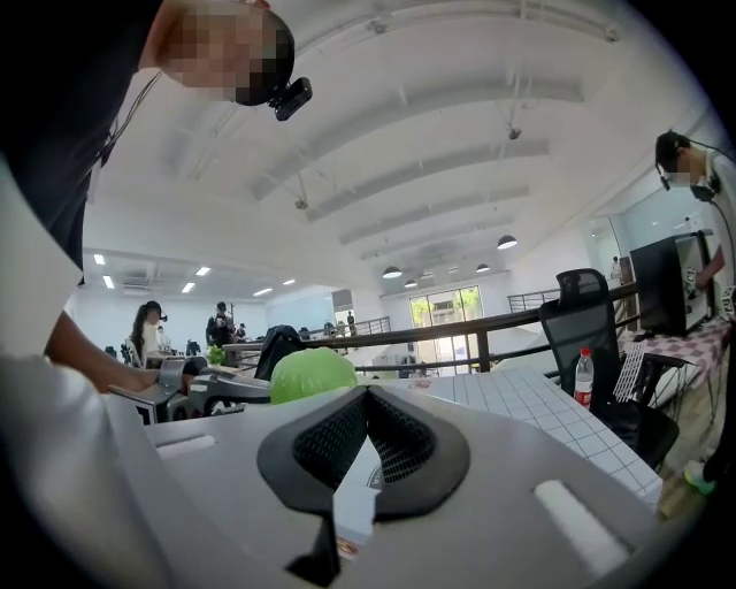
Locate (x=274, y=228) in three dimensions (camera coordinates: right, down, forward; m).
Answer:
(-1.801, -1.298, 2.949)

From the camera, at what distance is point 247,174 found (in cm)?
204.1

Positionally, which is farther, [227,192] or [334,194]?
[334,194]

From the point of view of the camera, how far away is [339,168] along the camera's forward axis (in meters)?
2.58

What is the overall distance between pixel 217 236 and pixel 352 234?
3263mm

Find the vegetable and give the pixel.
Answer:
(311, 374)

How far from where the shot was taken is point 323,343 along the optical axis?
1262 millimetres

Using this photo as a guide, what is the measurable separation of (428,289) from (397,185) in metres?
4.03

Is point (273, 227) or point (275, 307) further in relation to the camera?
point (275, 307)

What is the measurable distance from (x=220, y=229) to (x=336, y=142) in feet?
6.96

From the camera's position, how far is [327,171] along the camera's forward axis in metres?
2.58

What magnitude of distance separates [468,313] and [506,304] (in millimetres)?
1384

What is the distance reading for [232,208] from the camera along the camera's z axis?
2.22 meters

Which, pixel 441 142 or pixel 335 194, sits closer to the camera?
pixel 441 142

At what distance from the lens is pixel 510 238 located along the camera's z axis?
305.2 centimetres

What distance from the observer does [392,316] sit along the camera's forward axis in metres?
6.61

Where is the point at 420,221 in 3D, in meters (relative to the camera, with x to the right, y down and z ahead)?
(1.338, -1.952, 4.214)

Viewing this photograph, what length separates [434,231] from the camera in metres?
4.75
